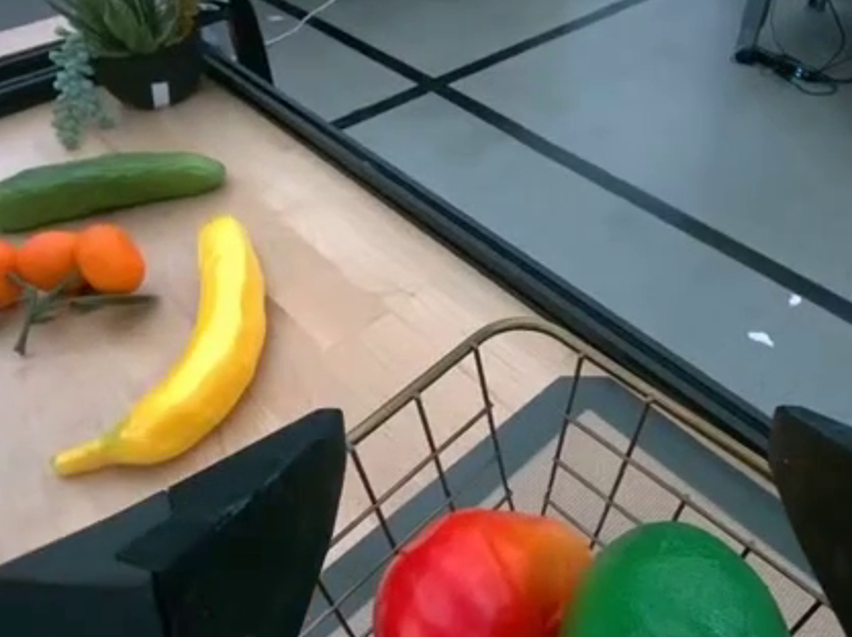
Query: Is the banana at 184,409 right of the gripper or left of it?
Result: left
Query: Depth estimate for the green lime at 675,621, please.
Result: 17.3 cm
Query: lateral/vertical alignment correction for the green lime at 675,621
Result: 3.7 cm to the right, then 8.0 cm down
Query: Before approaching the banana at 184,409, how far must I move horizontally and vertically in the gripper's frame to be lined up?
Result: 16.6 cm to the left, then 10.2 cm down
